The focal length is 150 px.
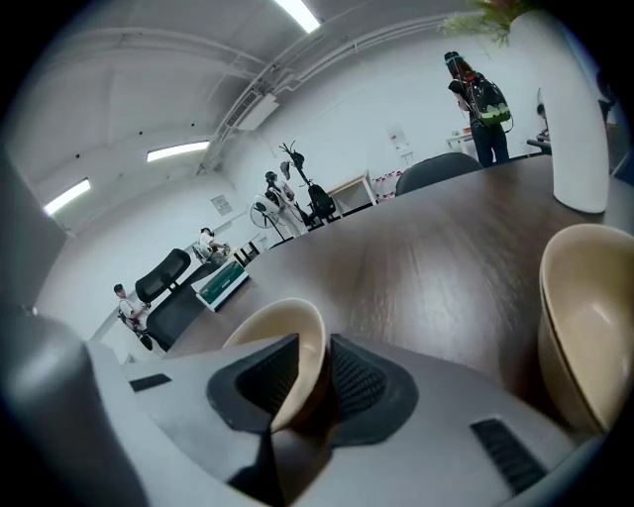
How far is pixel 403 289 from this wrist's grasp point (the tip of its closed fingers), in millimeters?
103

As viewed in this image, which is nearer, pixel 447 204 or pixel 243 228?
pixel 447 204

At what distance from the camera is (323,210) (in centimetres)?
206.2

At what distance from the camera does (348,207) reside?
3107 mm

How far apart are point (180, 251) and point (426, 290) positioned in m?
1.01

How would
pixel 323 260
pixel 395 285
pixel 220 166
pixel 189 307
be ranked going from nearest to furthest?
1. pixel 395 285
2. pixel 323 260
3. pixel 189 307
4. pixel 220 166

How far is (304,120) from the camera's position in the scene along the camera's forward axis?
2286 mm

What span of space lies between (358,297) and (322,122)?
3332 millimetres

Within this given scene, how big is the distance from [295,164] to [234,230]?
2.57 m

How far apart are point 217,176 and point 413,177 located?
4609 mm

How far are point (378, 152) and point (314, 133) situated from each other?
1280 millimetres

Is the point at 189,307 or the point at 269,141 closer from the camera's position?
the point at 189,307

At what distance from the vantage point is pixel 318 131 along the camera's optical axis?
2350 mm

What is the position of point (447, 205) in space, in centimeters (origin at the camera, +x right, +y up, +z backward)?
(22.6, 9.4, -20.3)

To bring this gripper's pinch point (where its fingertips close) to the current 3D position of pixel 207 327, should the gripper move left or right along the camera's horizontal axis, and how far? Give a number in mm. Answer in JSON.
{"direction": "left", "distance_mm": 276}

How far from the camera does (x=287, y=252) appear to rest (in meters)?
0.47

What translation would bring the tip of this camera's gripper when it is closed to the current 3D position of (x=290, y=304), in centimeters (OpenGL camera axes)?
(-1.5, 1.4, -1.9)

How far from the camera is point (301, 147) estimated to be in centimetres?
263.4

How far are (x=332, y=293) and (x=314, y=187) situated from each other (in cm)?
211.6

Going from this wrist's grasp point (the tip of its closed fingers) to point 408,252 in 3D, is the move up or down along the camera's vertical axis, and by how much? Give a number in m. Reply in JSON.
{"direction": "up", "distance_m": 0.063}

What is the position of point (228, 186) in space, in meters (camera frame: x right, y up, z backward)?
(-2.464, 2.037, -3.584)

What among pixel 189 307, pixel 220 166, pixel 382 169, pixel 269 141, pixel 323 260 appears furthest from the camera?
pixel 220 166

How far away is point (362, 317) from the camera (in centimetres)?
14.1

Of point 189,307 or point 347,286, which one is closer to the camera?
point 347,286

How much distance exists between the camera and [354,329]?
13.5cm

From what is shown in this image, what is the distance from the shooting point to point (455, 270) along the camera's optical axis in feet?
0.38

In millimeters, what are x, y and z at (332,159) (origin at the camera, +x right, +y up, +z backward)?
(305, 1947, -2599)
